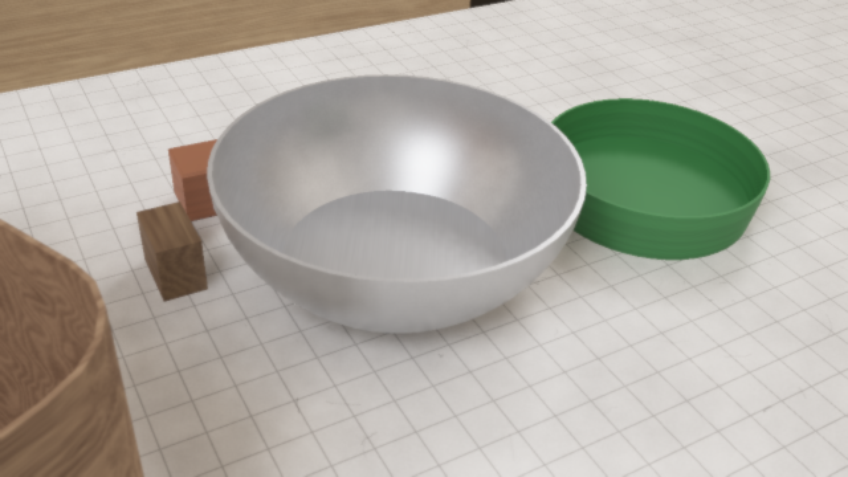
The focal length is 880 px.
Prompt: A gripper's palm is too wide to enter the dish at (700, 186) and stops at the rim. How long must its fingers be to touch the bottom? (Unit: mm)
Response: 23 mm

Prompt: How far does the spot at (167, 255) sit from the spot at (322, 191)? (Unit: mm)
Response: 93 mm

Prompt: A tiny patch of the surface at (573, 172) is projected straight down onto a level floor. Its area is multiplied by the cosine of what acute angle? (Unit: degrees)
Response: 81°

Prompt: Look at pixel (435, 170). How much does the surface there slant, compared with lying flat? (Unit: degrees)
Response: 50°

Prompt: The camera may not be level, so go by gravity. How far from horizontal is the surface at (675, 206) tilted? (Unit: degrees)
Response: 0°

